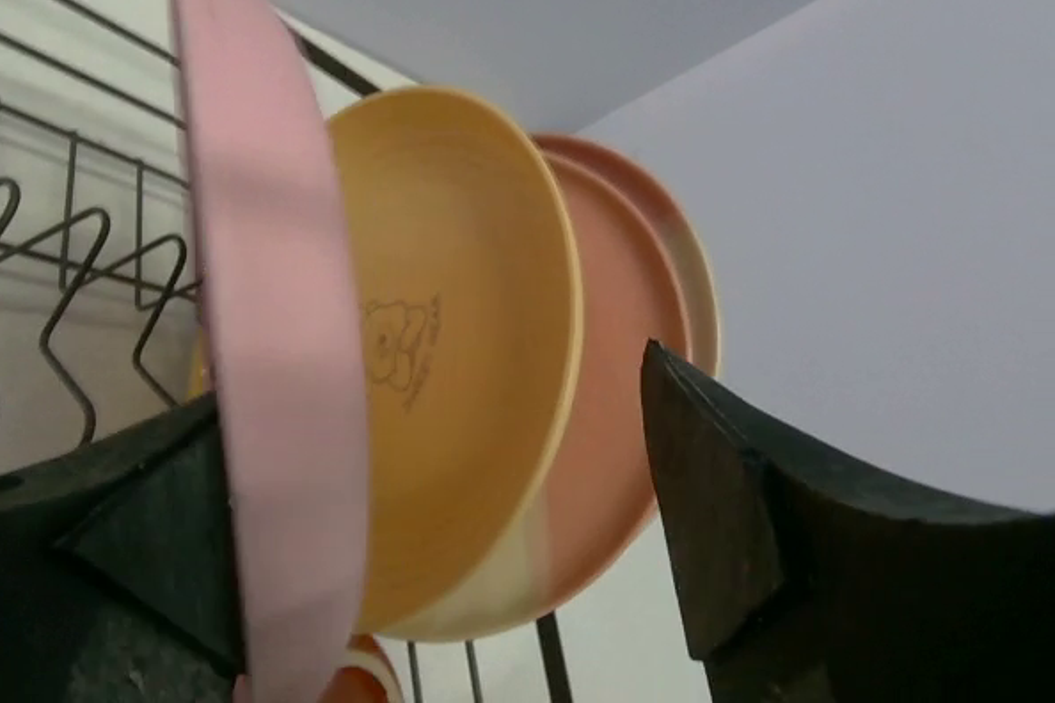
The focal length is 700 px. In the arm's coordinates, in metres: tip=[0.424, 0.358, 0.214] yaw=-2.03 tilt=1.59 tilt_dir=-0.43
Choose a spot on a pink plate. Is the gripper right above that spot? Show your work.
Pink plate: pixel (283, 375)
Spot straight below the gripper: (52, 554)
Offset right in the image ≈ -0.046 m, after correcting for the viewing angle (in raw pixels, the point is right of the landing spot)
Offset up in the image ≈ -0.029 m, after correcting for the viewing angle (in raw pixels, the point is above the landing spot)
Image right, in the arm's axes = (cos(yaw), sin(yaw)) = (cos(-2.03), sin(-2.03)) = (-0.443, -0.896)
Image up, in the arm's axes = (-sin(yaw), cos(yaw)) = (0.896, -0.443)
Move = offset right * image right + offset up * image up = -0.046 * (-0.443, -0.896) + (-0.029) * (0.896, -0.443) = (-0.006, 0.054) m
Target = tip + move = (0.424, 0.358) + (-0.006, 0.054) = (0.418, 0.412) m
Length of the move = sqrt((-0.006)^2 + 0.054^2) = 0.054 m
Lined up (within 0.02 m)? 0.054 >= 0.02, so no
